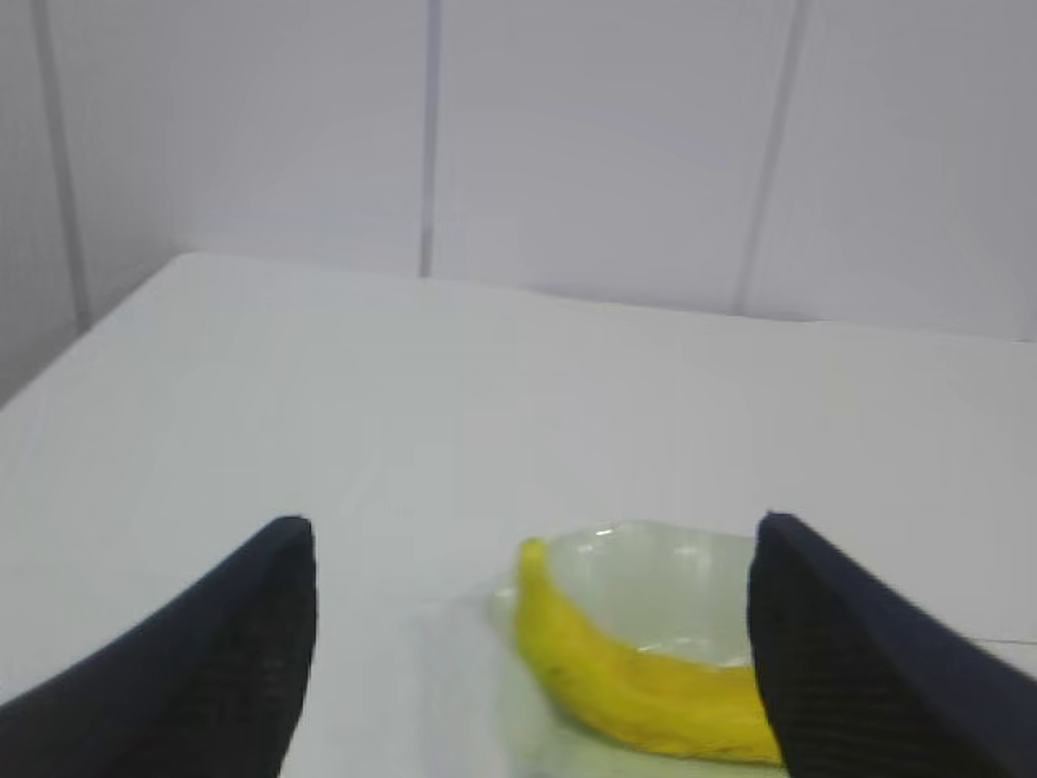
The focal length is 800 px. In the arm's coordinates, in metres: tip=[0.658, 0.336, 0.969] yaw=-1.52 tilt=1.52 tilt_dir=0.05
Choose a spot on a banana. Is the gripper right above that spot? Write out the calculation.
Banana: pixel (671, 705)
Spot straight below the gripper: below the image
Error right in the image ≈ 0.098 m
Error up in the image ≈ 0.163 m
Image right, in the arm's axes = (cos(yaw), sin(yaw)) = (cos(-1.52), sin(-1.52)) = (0.051, -0.999)
Image up, in the arm's axes = (-sin(yaw), cos(yaw)) = (0.999, 0.051)
Move = error right * image right + error up * image up = 0.098 * (0.051, -0.999) + 0.163 * (0.999, 0.051) = (0.168, -0.090) m
New position = tip + move = (0.658, 0.336) + (0.168, -0.090) = (0.826, 0.246) m
Length of the move = sqrt(0.168^2 + (-0.090)^2) = 0.191 m
Lined up (within 0.02 m)? 0.191 >= 0.02, so no
